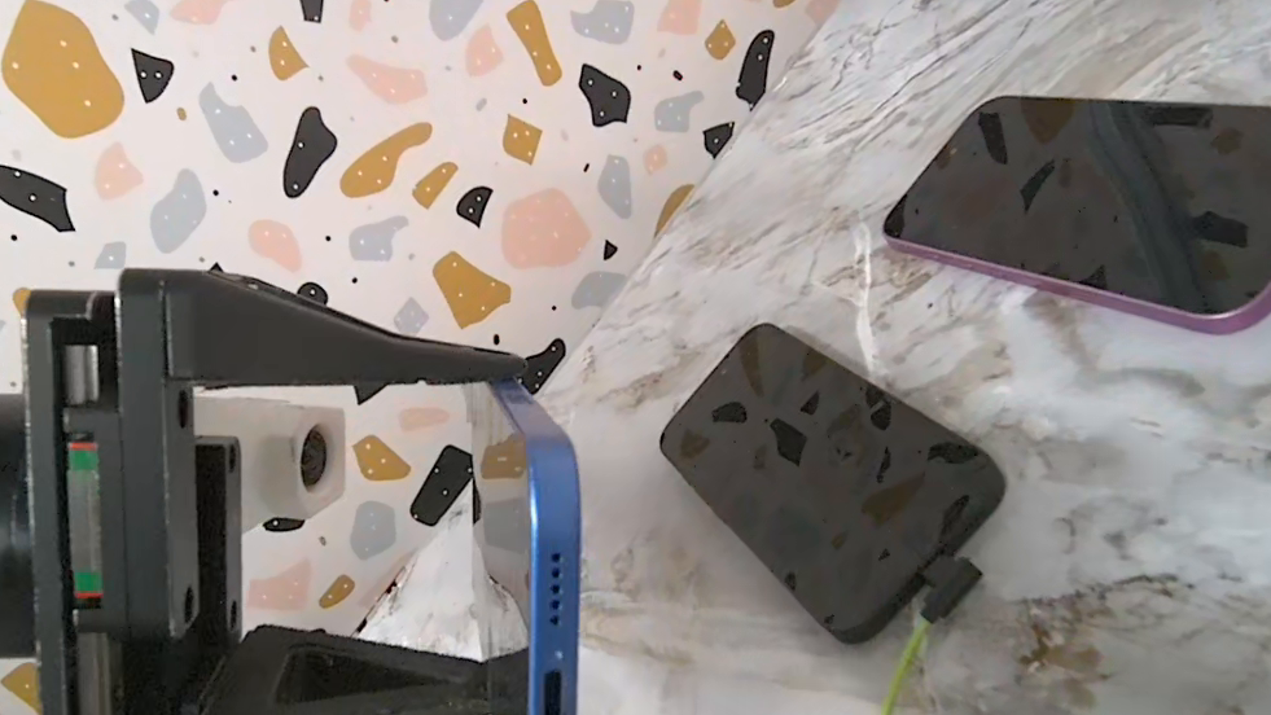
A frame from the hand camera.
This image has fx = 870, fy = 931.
how far away is the blue-edged phone at (x=537, y=476) from the purple-edged phone at (x=1166, y=211)

10.0 inches

I'd like the distance from the camera to the blue-edged phone at (x=537, y=476).

5.0 inches

Edge to edge, how wide is the black phone at (x=847, y=486)?

2.8 inches

